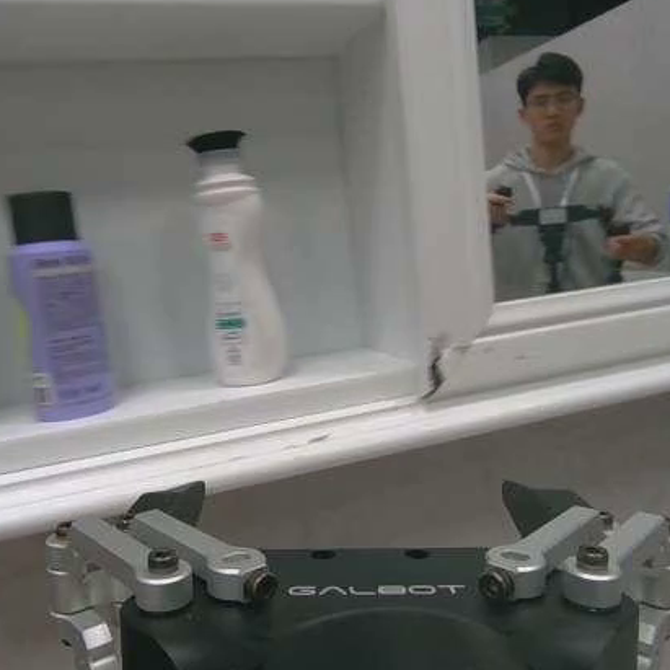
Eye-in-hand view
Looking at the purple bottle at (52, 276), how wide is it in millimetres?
38 millimeters.
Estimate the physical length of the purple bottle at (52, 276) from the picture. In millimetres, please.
121 millimeters.
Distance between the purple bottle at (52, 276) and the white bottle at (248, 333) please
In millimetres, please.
111 millimeters.
